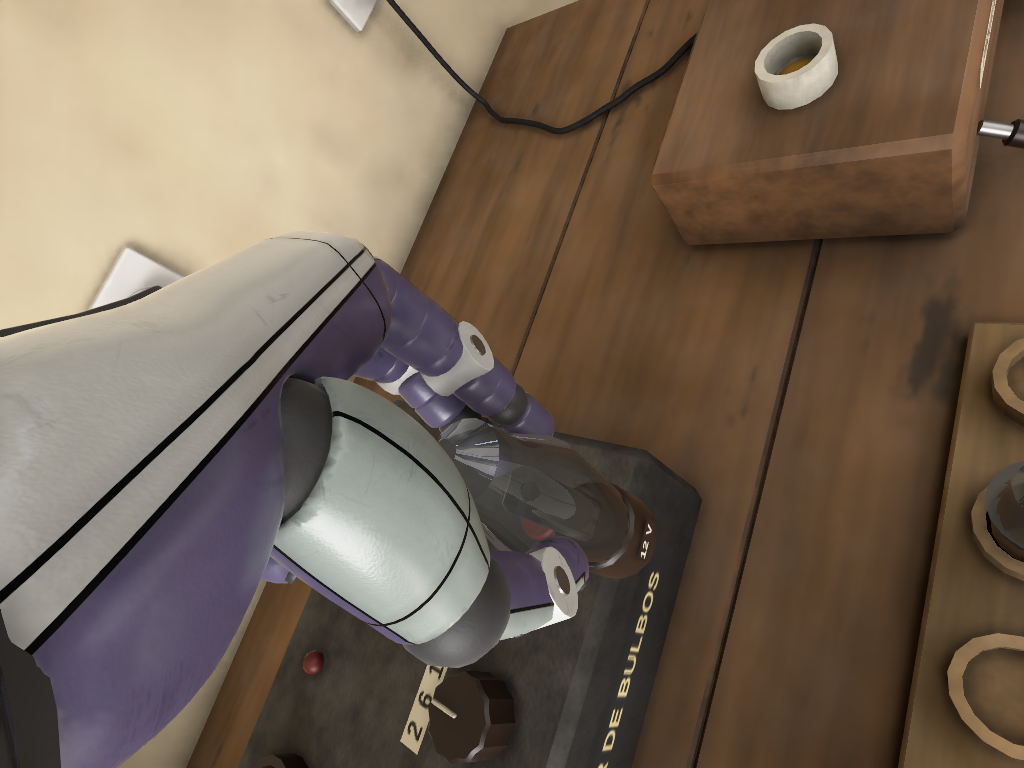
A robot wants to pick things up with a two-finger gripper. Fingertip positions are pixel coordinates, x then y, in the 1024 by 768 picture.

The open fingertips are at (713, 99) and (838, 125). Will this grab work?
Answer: No

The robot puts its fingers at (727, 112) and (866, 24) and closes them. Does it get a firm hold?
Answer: Yes

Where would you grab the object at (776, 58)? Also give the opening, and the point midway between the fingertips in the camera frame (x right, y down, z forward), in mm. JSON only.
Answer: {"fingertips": [[743, 100], [858, 48]], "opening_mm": 62, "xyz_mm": [169, -182, 339]}

